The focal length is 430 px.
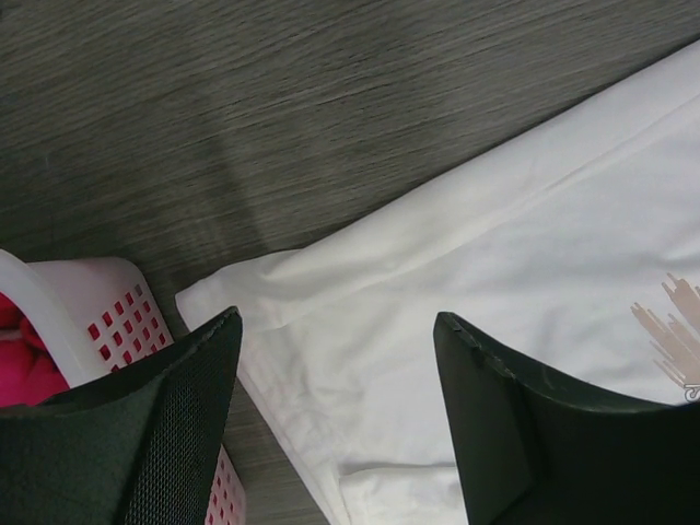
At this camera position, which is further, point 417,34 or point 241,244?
point 241,244

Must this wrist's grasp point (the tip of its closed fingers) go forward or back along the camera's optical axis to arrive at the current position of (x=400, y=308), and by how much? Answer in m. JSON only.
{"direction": "forward", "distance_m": 0.095}

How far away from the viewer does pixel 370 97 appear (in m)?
0.210

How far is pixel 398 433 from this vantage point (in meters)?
0.272

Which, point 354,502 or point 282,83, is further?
point 354,502

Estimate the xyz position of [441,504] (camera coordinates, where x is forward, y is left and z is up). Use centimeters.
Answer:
(28.2, -6.0, -15.9)

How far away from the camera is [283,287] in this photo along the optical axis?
242 millimetres

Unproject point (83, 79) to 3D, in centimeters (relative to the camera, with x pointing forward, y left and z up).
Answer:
(22.1, 13.9, 9.7)

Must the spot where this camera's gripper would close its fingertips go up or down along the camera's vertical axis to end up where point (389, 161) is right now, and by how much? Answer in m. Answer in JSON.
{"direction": "up", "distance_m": 0.071}

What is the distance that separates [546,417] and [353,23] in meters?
0.192

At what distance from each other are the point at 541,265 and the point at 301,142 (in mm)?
142

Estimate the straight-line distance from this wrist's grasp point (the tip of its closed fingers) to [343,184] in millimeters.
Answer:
98

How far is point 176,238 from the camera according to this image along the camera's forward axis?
0.808 ft

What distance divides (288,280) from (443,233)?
0.089 metres

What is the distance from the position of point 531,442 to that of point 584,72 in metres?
0.187

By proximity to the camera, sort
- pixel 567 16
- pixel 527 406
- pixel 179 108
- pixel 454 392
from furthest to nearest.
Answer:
pixel 179 108 → pixel 567 16 → pixel 454 392 → pixel 527 406

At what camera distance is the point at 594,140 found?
0.203m

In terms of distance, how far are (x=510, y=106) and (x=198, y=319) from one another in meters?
0.197

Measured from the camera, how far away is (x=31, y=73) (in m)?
0.223

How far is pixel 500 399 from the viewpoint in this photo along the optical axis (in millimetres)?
90

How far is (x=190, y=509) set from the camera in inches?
3.92

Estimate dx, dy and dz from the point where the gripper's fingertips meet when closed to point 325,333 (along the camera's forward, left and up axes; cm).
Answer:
(10.6, 1.2, -2.2)

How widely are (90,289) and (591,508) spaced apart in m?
0.201

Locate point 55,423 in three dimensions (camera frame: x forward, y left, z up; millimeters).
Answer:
(52, 37, -20)

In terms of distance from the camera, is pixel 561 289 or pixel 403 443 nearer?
pixel 561 289

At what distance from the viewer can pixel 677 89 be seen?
0.192m

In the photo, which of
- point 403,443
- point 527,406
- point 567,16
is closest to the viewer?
point 527,406
